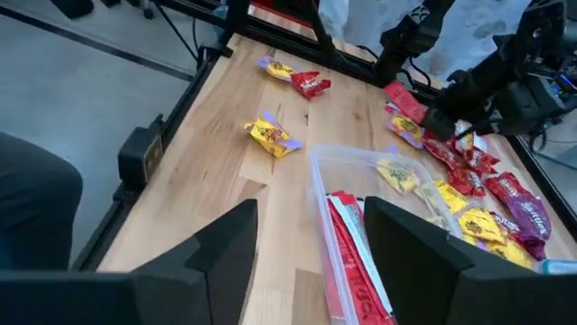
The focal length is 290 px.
Q: distance camera pixel (x=271, y=249)
A rough figure will do.
A: Maybe 13 inches.
Q: What's the camera depth reading for pixel (x=167, y=161)? A rough figure will do.
A: It's roughly 14 inches from the lens.
Q: Along the viewing direction, how far away is pixel (x=322, y=110)? A rough figure will do.
A: 21 inches.
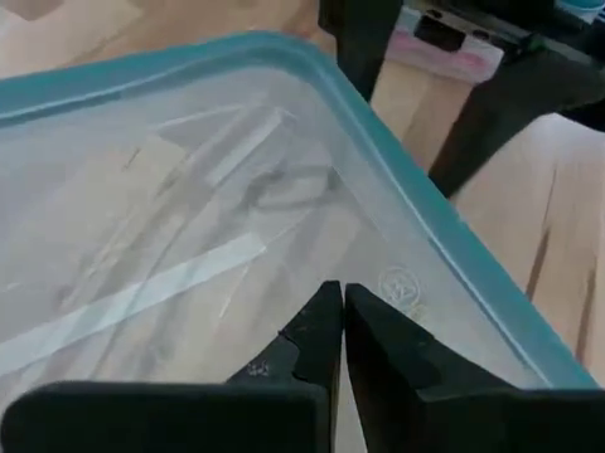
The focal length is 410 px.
Q: distance camera pixel (x=579, y=64)
A rough figure will do.
A: Maybe 5 inches.
Q: What's the camera depth reading for pixel (x=603, y=76)? A rough figure will do.
A: It's roughly 5 inches from the lens.
Q: Along the viewing direction, how far away is pixel (x=437, y=349)? A rough figure will do.
A: 3 inches.
